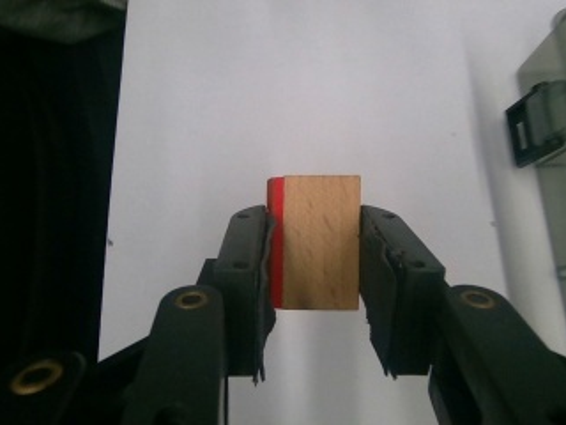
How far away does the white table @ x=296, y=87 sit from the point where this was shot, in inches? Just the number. 7.2
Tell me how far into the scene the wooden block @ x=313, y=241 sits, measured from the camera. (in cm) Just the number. 9.2
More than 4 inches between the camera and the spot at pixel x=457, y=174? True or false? true
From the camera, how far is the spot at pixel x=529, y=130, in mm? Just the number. 157
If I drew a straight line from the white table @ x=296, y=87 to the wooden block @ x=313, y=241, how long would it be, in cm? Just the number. 11.2
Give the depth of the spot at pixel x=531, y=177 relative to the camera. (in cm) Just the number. 16.8
